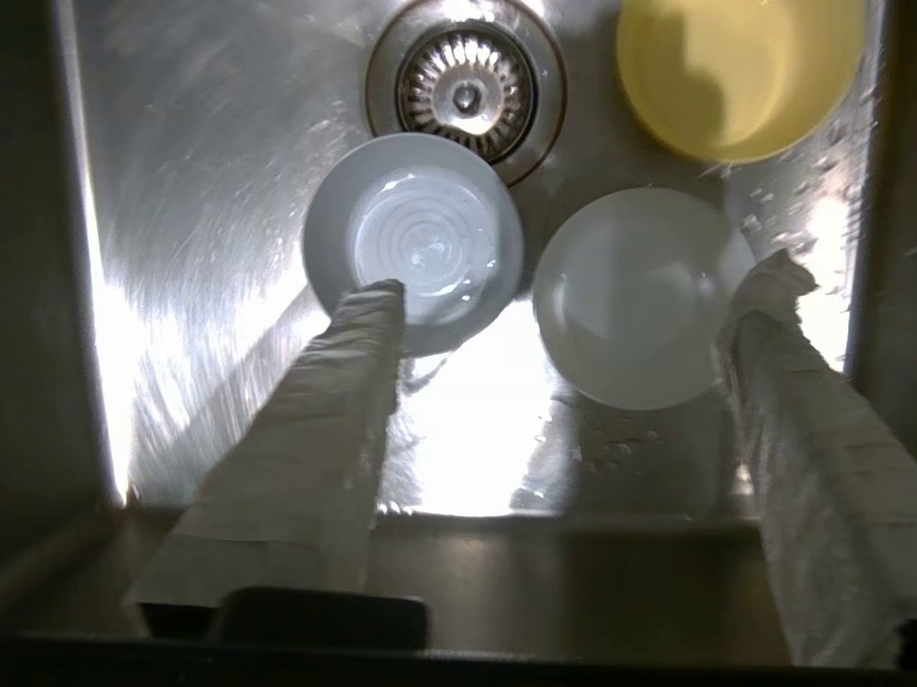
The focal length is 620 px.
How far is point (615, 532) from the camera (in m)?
0.39
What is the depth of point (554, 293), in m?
0.38
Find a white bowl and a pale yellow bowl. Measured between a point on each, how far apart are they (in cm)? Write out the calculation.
White bowl: pixel (645, 263), depth ≈ 37.0 cm
Pale yellow bowl: pixel (735, 65), depth ≈ 34.7 cm
Gap across the image ≈ 12.0 cm
Depth gap = 37.0 - 34.7 = 2.3 cm
Straight-line distance = √(gap across the image² + depth gap²) = √(12.0² + 2.3²) = 12.2 cm
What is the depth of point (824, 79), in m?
0.33
